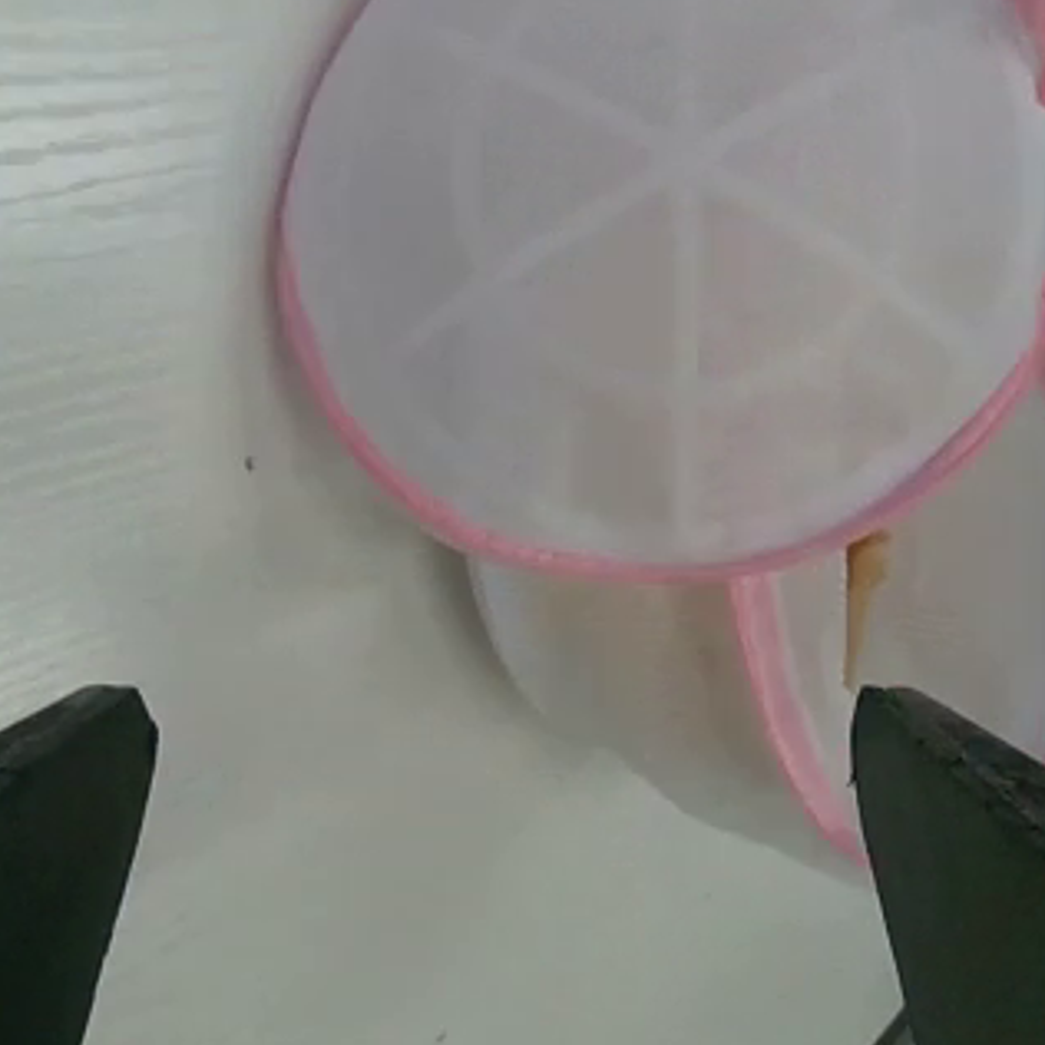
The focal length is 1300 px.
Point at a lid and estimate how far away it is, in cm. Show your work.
Pixel: (666, 200)
Edges: (299, 154), (1038, 242)
Apparent size = √((1038 - 299)² + (242 - 154)²) = 744 px
True size ≈ 14.9 cm
Distance from the camera = focal length · true size / apparent size = 1300 · 14.9 / 744 = 26.0 cm
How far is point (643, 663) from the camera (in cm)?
28.5
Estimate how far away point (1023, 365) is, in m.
0.257
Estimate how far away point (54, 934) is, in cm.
12.4
